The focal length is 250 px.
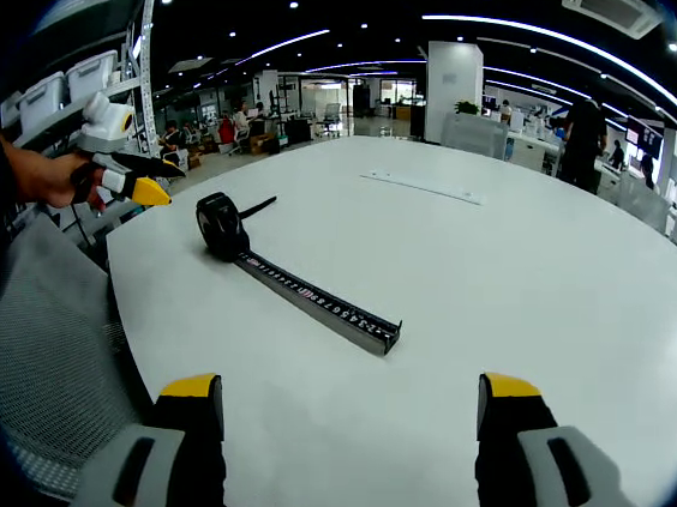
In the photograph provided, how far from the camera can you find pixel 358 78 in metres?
5.25

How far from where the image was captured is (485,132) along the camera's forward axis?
1326mm

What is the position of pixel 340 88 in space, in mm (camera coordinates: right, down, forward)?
(-9, -4133, 5370)

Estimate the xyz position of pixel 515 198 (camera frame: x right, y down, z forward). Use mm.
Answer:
(420, -135, 489)

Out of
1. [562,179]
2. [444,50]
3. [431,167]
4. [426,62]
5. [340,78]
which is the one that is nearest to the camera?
[431,167]

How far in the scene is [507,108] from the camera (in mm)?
3987

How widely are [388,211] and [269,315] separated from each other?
0.27 metres

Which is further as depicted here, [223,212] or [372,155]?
[372,155]

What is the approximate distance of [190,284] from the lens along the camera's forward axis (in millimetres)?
293

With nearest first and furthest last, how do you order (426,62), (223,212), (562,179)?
(223,212) < (562,179) < (426,62)

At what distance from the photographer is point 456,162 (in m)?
0.74

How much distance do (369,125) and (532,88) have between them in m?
4.37

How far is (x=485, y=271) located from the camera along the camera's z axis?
0.28 m

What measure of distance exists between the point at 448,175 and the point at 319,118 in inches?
220.58

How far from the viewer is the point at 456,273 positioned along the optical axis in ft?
0.93

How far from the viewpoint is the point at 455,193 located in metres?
0.49

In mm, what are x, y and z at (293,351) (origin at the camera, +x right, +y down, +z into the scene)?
(-40, 86, 210)

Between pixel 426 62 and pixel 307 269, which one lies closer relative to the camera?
pixel 307 269

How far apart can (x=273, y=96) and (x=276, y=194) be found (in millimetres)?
5722

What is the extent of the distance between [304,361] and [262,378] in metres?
0.04

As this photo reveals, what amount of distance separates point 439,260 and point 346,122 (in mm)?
5935

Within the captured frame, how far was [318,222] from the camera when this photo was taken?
1.333 ft

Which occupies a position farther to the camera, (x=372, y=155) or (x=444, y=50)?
(x=444, y=50)
